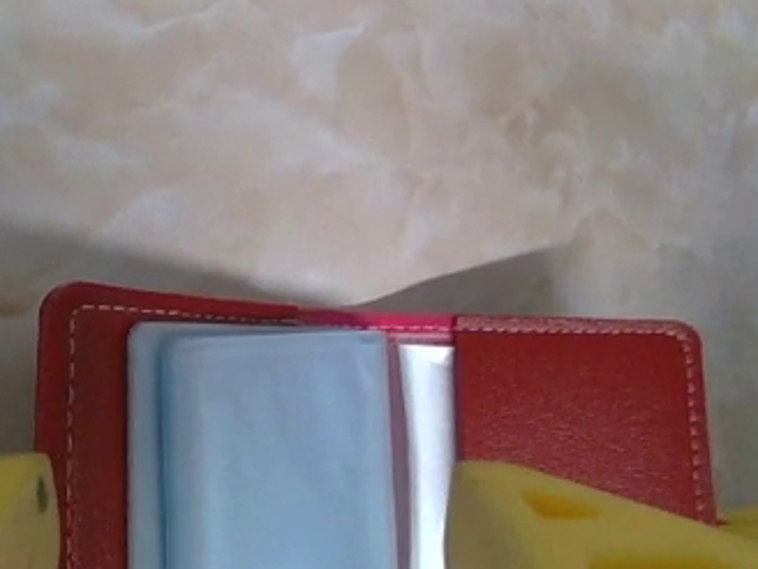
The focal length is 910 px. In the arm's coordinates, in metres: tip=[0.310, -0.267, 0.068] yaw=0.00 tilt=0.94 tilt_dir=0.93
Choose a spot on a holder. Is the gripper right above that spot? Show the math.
Holder: at (574, 405)
Where the gripper would land: (88, 477)
Gap right in the picture: about 0.102 m
Gap up in the picture: about 0.009 m
Picture right, in the arm's axes = (cos(yaw), sin(yaw)) = (cos(0.00), sin(0.00)) = (1.000, 0.000)
Picture up, in the arm's axes = (-sin(yaw), cos(yaw)) = (0.000, 1.000)
Move = gap right * picture right + gap up * picture up = 0.102 * (1.000, 0.000) + 0.009 * (0.000, 1.000) = (0.102, 0.009) m
Goal = tip + move = (0.310, -0.267) + (0.102, 0.009) = (0.412, -0.258) m
Length of the move = sqrt(0.102^2 + 0.009^2) = 0.102 m
Lined up (within 0.02 m)? 0.102 >= 0.02, so no
